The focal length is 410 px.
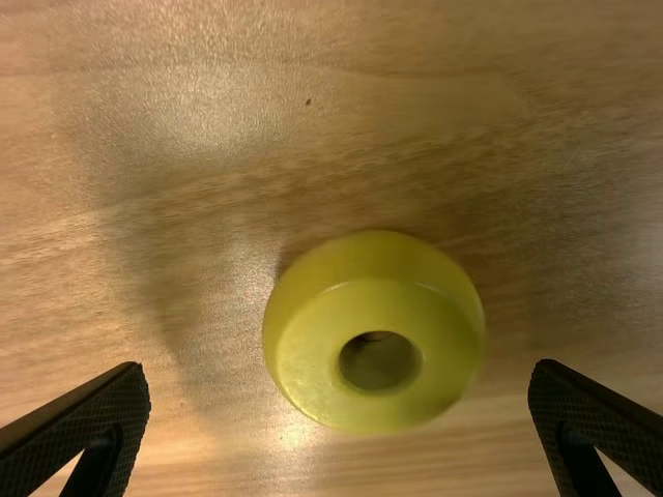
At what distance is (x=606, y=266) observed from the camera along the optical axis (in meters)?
0.096

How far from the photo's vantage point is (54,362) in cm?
10.9

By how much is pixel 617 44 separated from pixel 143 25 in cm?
8.7

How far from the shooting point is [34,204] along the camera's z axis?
3.47 inches

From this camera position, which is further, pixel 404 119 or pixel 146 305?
pixel 146 305

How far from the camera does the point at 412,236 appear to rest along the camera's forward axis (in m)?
0.092

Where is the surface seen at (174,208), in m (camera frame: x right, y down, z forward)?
(-0.035, -0.008, 0.089)

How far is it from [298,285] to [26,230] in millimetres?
65

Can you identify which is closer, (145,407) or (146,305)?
(145,407)

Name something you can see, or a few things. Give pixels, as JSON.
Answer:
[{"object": "yellow ring", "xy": [301, 364]}]

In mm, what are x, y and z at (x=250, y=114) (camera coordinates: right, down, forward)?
(-17, -26, 80)

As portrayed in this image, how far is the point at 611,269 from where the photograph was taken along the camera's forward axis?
9.6cm

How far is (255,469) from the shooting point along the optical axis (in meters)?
0.130

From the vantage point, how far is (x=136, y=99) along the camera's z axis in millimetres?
78

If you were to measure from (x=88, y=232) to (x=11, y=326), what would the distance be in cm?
3.9

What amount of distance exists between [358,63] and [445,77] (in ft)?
0.055

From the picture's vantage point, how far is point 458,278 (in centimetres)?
8.3
